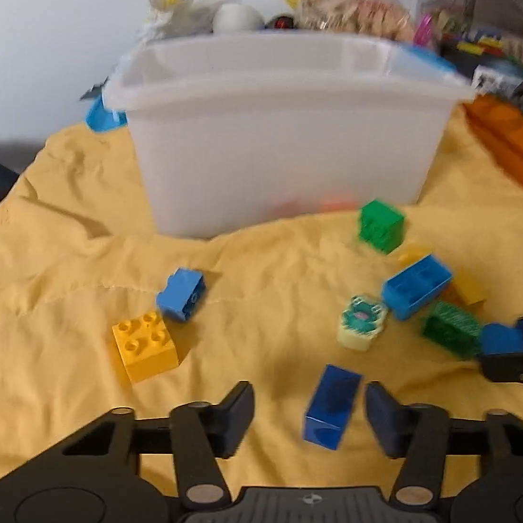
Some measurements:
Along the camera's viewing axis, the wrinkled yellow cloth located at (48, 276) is 8.4 in out.
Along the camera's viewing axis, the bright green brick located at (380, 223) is 9.7 in out.
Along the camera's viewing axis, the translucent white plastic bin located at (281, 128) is 7.9 in out.
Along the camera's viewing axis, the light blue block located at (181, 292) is 8.0 in out.
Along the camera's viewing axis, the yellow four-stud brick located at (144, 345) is 6.9 in out.
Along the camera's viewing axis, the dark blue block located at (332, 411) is 6.0 in out.
